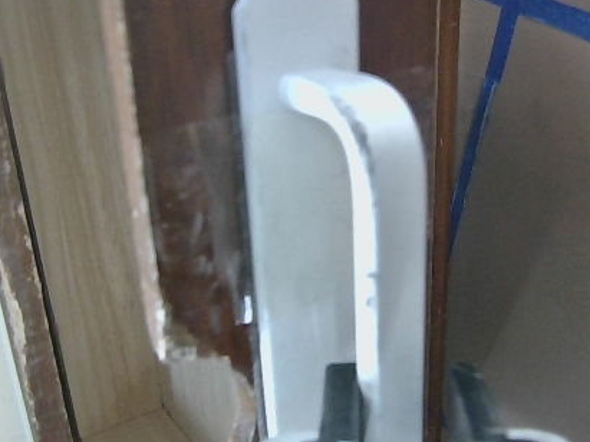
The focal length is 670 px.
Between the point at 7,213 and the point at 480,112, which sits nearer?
the point at 7,213

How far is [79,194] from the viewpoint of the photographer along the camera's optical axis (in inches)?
9.48

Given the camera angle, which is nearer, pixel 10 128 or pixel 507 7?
pixel 10 128

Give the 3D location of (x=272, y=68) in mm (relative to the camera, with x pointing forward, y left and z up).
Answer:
(137, 5, 31)

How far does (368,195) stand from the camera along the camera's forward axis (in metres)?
0.122

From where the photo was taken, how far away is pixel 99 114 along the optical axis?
23.6 centimetres

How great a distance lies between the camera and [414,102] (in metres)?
0.160

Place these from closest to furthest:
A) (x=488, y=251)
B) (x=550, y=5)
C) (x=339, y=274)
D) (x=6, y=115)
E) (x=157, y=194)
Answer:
1. (x=157, y=194)
2. (x=339, y=274)
3. (x=6, y=115)
4. (x=550, y=5)
5. (x=488, y=251)

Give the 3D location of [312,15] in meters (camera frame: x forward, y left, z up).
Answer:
(0.138, -0.004, 0.042)

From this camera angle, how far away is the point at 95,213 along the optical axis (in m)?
0.246

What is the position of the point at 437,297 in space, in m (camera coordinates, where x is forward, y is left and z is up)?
(0.348, -0.075, -0.040)

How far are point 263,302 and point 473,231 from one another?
0.201 metres

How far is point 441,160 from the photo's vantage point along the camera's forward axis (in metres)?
0.321

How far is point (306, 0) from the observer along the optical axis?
0.450ft

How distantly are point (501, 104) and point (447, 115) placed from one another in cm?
3.0

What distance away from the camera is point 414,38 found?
155mm

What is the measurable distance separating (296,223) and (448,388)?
0.052 m

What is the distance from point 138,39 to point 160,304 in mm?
54

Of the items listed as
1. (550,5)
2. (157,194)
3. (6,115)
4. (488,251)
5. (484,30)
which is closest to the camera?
(157,194)

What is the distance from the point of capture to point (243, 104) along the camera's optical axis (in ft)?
0.451

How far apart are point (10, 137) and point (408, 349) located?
6.08 inches

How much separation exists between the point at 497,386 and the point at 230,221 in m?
0.242

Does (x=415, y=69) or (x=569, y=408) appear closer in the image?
(x=415, y=69)
